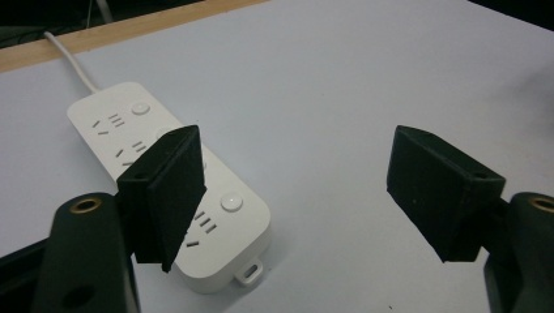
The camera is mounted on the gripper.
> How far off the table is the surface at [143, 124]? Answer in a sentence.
Its height is 1.2 inches.
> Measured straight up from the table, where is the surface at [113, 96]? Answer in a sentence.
It's 1.3 inches up.
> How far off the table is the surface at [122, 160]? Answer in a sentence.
It's 1.3 inches up.
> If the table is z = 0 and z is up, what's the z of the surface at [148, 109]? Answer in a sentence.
Its height is 1.3 inches.
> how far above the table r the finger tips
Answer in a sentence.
The drop is 4.8 inches.
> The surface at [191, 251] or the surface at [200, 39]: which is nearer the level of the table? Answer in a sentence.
The surface at [200, 39] is lower.
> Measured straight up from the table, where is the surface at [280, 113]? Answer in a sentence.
Its height is 0.0 inches.
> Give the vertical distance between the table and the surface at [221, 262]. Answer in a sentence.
Its height is 1.2 inches.
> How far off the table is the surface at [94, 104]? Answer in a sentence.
It's 1.3 inches up.
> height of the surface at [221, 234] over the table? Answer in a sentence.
It's 1.3 inches up.
